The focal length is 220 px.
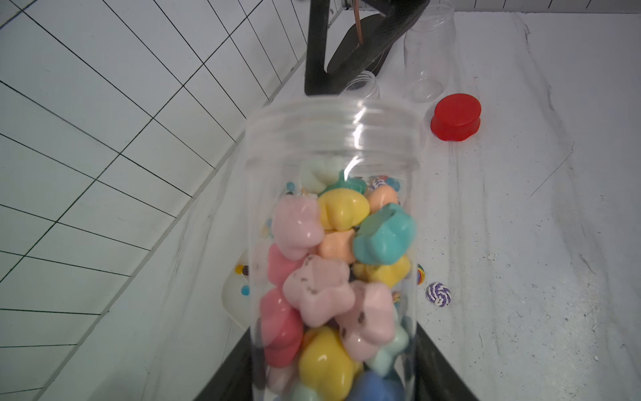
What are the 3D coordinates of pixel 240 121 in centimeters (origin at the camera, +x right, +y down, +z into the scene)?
(-21.7, -17.7, 53.4)

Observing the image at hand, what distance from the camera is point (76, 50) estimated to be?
30.8cm

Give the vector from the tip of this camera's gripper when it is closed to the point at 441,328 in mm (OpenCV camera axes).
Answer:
(125, 86, 163)

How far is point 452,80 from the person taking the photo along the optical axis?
0.41m

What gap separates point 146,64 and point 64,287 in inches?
14.86

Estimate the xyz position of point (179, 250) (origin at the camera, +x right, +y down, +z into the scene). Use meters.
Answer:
(-0.281, 0.084, 0.413)

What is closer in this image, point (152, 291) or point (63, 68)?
point (63, 68)

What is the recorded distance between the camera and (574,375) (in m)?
0.21

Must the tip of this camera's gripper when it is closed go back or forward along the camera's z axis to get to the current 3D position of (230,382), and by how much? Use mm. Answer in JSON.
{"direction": "back", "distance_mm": 32}

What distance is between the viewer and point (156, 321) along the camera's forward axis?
0.36 m

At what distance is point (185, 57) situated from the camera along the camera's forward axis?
0.41 m

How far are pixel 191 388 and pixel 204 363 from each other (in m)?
0.03

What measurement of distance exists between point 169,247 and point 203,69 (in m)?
0.33

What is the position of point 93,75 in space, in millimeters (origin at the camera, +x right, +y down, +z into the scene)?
(-347, -172, 327)

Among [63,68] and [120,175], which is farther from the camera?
[120,175]

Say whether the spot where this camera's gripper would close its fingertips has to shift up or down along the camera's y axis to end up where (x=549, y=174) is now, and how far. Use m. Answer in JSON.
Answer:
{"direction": "up", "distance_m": 0.084}

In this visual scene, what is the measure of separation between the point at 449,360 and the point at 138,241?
557 millimetres

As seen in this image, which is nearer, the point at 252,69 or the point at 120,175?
the point at 120,175

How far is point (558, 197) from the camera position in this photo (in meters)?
0.28

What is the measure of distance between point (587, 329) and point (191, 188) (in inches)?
25.30

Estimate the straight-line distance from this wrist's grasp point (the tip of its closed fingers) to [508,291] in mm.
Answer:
261

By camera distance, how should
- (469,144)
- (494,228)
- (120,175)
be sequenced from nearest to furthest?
(494,228)
(469,144)
(120,175)

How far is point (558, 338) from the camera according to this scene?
229 mm

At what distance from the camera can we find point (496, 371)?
0.758 feet

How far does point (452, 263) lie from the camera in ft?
0.93

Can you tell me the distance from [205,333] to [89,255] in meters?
0.27

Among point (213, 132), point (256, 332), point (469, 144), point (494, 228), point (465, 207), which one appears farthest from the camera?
point (213, 132)
